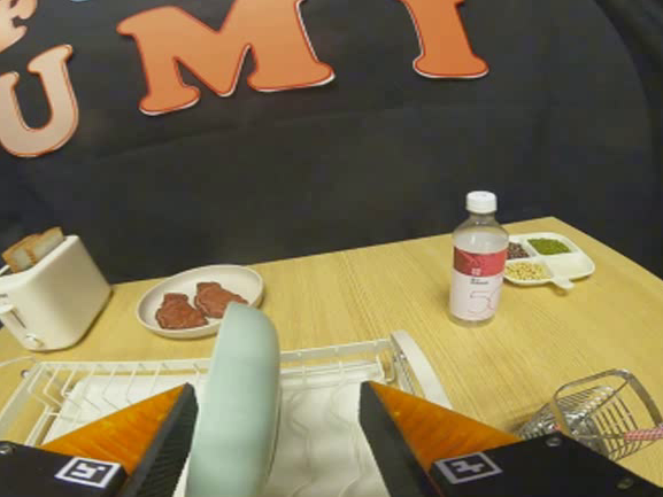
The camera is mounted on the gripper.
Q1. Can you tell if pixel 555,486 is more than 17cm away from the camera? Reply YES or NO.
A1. NO.

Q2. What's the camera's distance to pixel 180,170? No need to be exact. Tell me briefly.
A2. Around 68cm.

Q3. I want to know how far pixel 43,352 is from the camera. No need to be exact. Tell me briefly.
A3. It's 52cm away.

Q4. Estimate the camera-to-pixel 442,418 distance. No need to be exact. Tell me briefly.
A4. That's 11cm.

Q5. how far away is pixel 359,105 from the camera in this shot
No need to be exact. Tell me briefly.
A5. That's 65cm.

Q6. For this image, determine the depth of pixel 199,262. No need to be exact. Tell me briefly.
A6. Looks like 74cm.

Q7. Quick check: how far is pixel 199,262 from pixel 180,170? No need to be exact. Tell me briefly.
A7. Around 17cm.

